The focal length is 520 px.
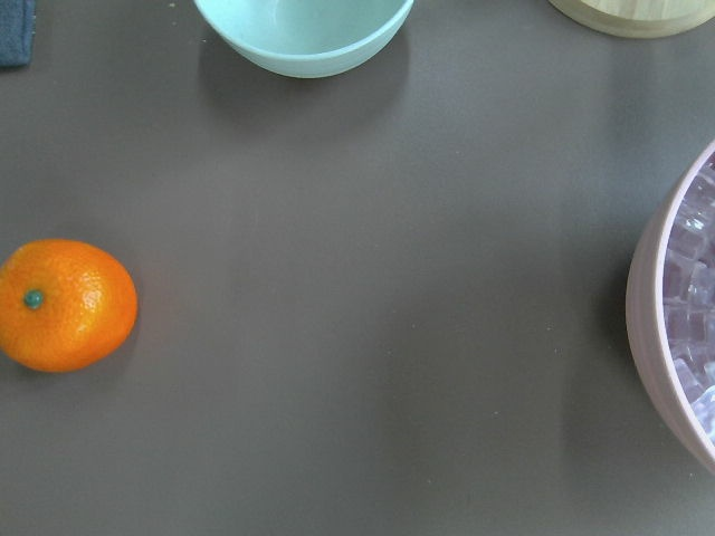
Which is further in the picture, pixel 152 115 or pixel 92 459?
pixel 152 115

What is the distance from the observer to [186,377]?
306 millimetres

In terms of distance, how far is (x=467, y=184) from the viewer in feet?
1.046

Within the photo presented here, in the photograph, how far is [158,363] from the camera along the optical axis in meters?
0.308

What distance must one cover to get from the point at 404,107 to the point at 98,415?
26.4 cm

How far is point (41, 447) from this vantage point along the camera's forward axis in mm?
302

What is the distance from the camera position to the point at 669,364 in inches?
7.85

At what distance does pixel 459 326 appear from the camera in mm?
304

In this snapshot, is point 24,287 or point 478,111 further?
point 478,111

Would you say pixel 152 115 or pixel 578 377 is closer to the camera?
pixel 578 377

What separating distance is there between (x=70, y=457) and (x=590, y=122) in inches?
14.66

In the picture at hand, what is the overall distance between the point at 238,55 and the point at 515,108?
18.3cm

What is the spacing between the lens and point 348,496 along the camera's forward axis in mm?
291

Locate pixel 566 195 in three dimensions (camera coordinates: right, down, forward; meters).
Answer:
(0.127, -0.043, 0.315)

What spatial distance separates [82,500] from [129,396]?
2.48 inches

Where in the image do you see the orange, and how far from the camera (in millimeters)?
[67,305], 260 millimeters

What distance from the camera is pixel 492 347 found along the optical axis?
0.990ft

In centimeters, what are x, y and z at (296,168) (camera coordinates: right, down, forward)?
(-3.9, -6.2, 32.5)
